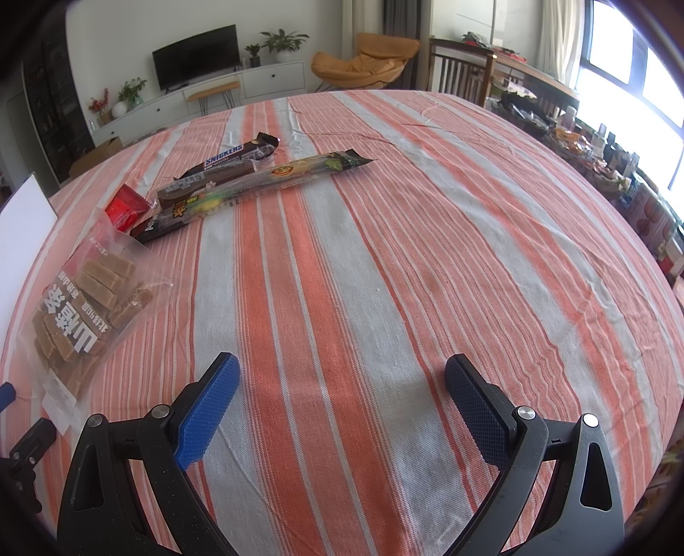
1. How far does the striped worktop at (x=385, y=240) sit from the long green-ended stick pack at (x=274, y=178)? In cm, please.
10.1
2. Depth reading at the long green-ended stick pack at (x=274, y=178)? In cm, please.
19.2
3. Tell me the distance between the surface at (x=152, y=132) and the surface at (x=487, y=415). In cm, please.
304.8
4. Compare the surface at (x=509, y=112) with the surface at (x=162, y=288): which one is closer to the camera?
surface at (x=162, y=288)
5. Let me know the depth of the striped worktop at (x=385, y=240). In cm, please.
16.3
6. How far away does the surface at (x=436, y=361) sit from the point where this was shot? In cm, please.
11.5
